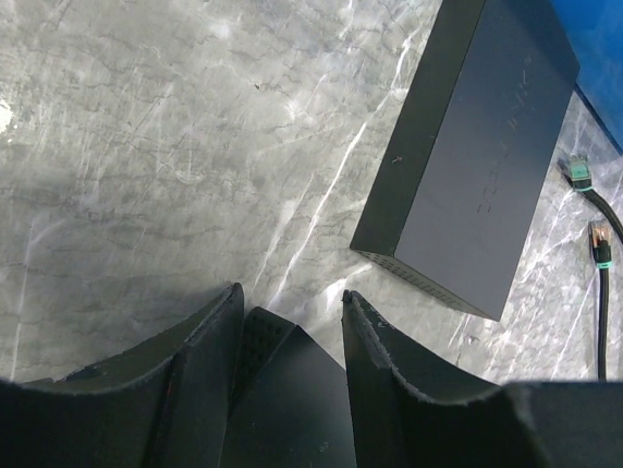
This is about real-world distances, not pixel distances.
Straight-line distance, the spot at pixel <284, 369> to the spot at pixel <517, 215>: 15.5 centimeters.
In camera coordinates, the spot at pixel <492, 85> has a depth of 19.6 centimeters.
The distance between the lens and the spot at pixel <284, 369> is 13.6 centimeters.
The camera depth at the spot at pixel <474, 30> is 18.4 centimeters.
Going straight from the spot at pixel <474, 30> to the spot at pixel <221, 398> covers 17.6 centimeters.
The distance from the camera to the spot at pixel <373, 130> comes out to 18.6 centimeters.
